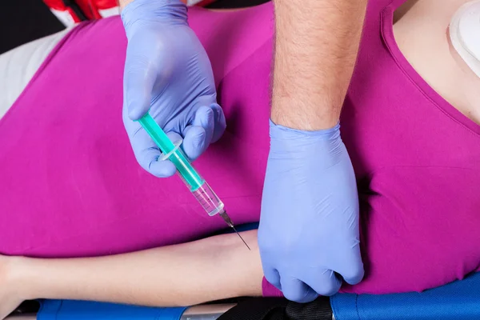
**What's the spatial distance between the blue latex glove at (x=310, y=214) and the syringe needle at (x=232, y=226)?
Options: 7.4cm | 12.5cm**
7.4cm

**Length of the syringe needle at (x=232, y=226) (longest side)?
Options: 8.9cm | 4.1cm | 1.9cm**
4.1cm

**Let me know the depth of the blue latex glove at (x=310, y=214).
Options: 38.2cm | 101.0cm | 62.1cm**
62.1cm

